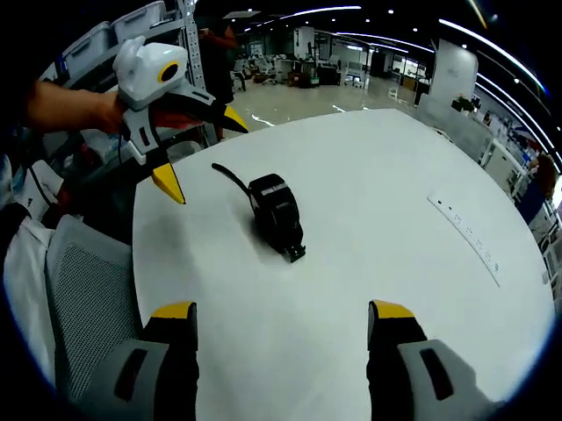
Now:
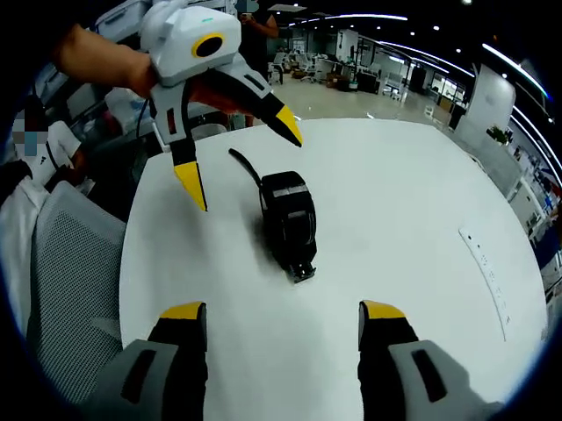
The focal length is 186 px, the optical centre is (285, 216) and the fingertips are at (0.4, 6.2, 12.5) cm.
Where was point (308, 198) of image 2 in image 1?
[289, 192]
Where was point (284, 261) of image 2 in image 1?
[279, 246]
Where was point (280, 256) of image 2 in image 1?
[274, 242]
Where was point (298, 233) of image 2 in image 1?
[286, 218]
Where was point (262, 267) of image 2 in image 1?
[260, 255]
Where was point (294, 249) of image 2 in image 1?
[285, 234]
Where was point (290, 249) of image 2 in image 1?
[282, 234]
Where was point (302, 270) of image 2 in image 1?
[295, 251]
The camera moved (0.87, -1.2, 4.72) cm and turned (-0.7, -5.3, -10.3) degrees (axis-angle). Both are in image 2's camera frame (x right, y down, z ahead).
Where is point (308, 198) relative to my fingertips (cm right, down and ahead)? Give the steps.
Match in image 1: (289, 192)
Lens distortion: small
Corrected for the turn = (289, 192) rotated by (0.7, 5.3, 10.3) degrees = (311, 192)
Shift in y = 192 - 198 = -6 px, too small to triangulate
Estimated depth ≈ 16.9 cm
Right of the camera = (x - centre x) · depth / focal length = (308 - 285) · 16.9 / 186 = 2.1 cm
Down from the camera = (y - centre y) · depth / focal length = (198 - 216) · 16.9 / 186 = -1.6 cm
Offset = (right, down, depth) - fingertips = (2.1, -1.6, 16.9) - (0.4, 6.2, 12.5) = (1.7, -7.8, 4.4) cm
Is that point where the fingertips would close? no
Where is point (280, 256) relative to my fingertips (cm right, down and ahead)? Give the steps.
Match in image 1: (274, 242)
Lens distortion: small
Corrected for the turn = (274, 242) rotated by (0.7, 5.3, 10.3) degrees = (287, 239)
Shift in y = 239 - 256 = -17 px
Pixels from centre = 239 - 216 = 23 px
Depth = (focal length · move down - pixels from centre · move ahead) / shift = (186 · (-1.2) - 23 · 4.72) / (-17) = (-223.2 - 108.56) / (-17) = -331.76 / (-17) = 19.5 cm
Right of the camera = (x - centre x) · depth / focal length = (280 - 285) · 19.5 / 186 = -0.5 cm
Down from the camera = (y - centre y) · depth / focal length = (256 - 216) · 19.5 / 186 = 4.2 cm
Offset = (right, down, depth) - fingertips = (-0.5, 4.2, 19.5) - (0.4, 6.2, 12.5) = (-0.9, -2.0, 7.0) cm
Is that point where the fingertips would close? no
